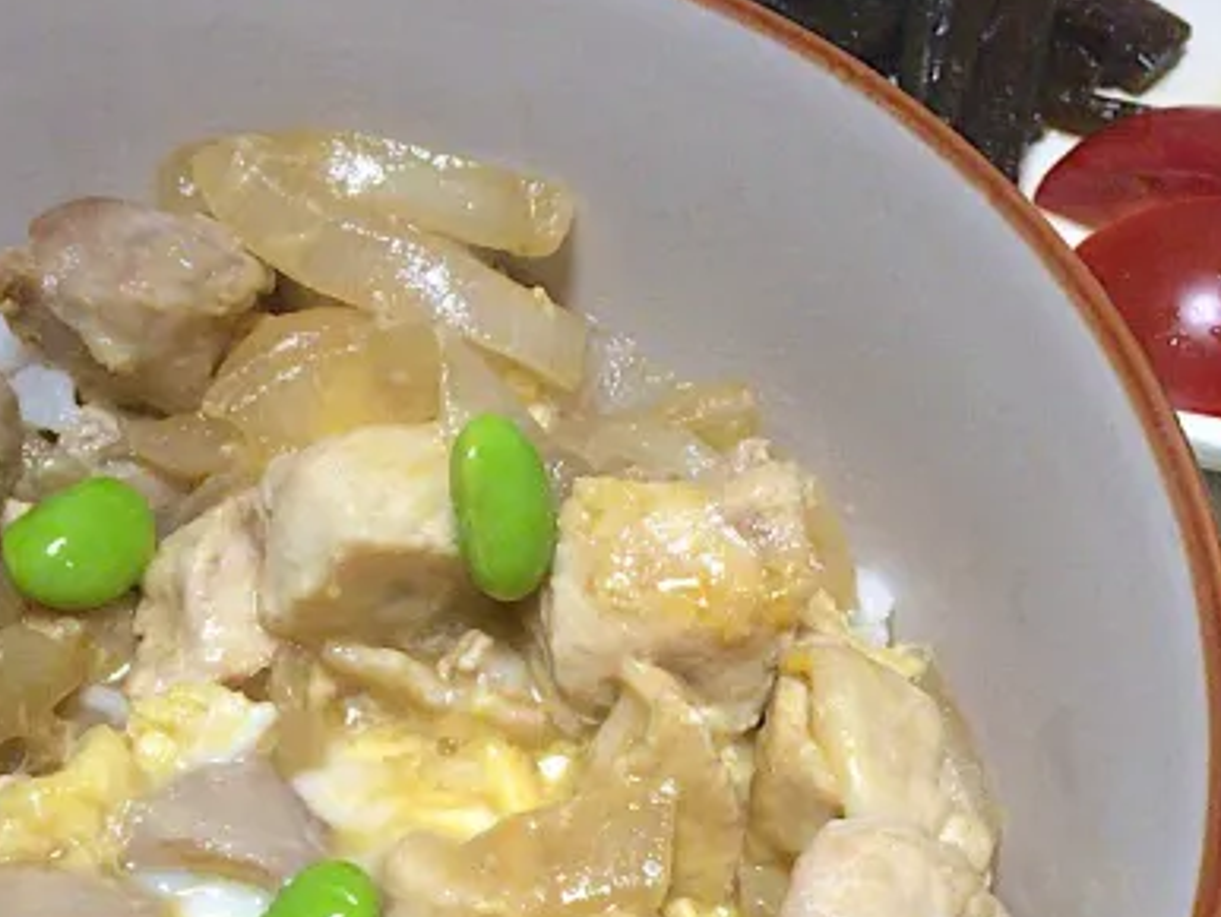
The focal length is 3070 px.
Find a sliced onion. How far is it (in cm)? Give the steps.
Pixel: (396, 184)
Edges: (197, 147), (574, 219)
Size in the image = √((574 − 197)² + (219 − 147)²) = 384 px
True size ≈ 3.6 cm
Distance from the camera = focal length × true size / size in the image = 3070 × 3.6 / 384 = 28.8 cm
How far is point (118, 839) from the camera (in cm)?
26.2
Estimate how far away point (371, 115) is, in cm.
29.3
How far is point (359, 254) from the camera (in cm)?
28.6
